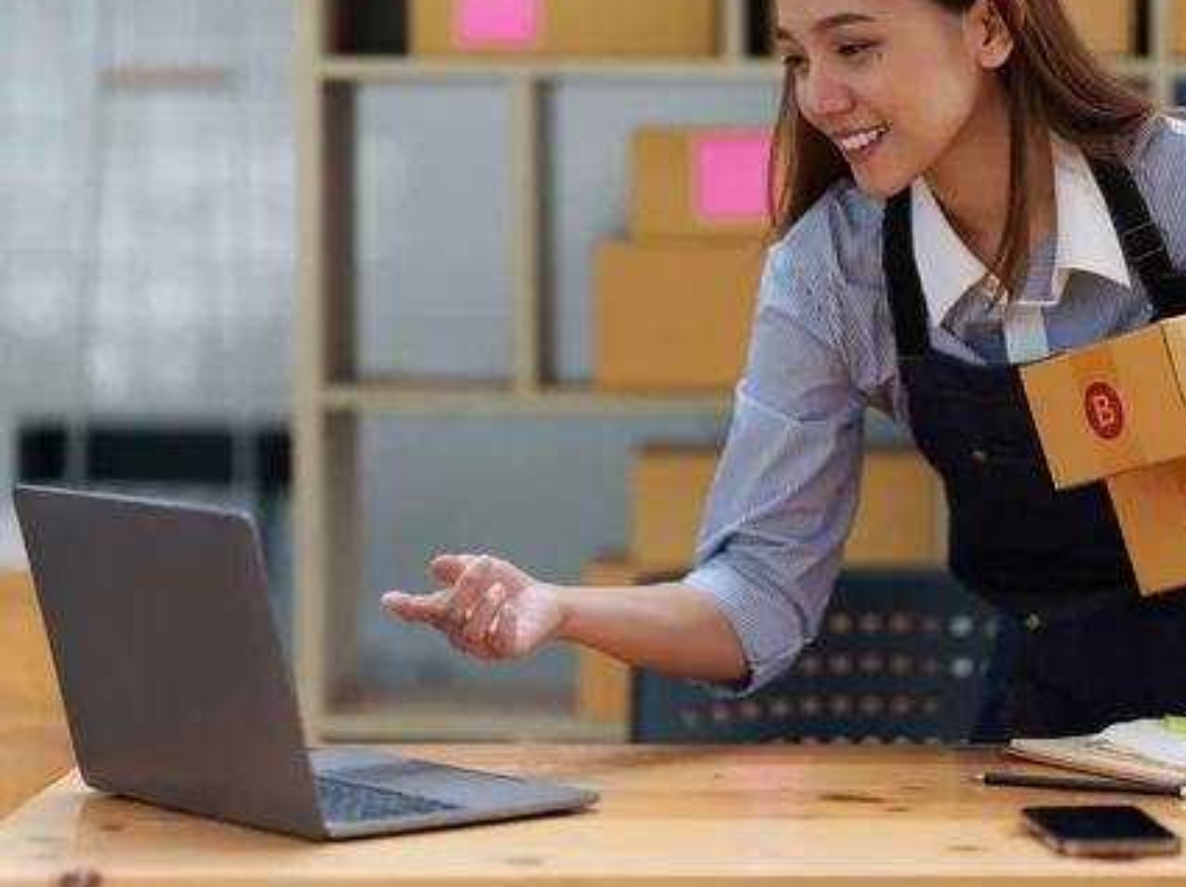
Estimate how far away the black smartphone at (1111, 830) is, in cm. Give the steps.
Edge pixels: (1026, 830), (1172, 832)
Real size across the line of sight ~ 8.4 cm
Size in pixels = sqrt((1172 - 1026)**2 + (832 - 830)**2) = 146 px
Focal length ~ 4740 px
Distance = focal length * real size / size in pixels = 4740 * 8.4 / 146 = 272.7 cm
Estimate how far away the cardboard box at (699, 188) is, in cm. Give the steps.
Edge pixels: (630, 181), (767, 181)
Real size across the line of sight ~ 17.8 cm
Size in pixels = 767 - 630 = 137 px
Distance = focal length * real size / size in pixels = 4740 * 17.8 / 137 = 615.9 cm
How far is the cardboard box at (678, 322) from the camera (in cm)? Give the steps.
Edge pixels: (595, 312), (754, 312)
Real size across the line of sight ~ 20.6 cm
Size in pixels = 754 - 595 = 159 px
Distance = focal length * real size / size in pixels = 4740 * 20.6 / 159 = 614.1 cm
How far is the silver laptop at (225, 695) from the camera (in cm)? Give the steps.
Edge pixels: (54, 672), (596, 794)
Real size across the line of sight ~ 33.9 cm
Size in pixels = sqrt((596 - 54)**2 + (794 - 672)**2) = 556 px
Distance = focal length * real size / size in pixels = 4740 * 33.9 / 556 = 289.0 cm
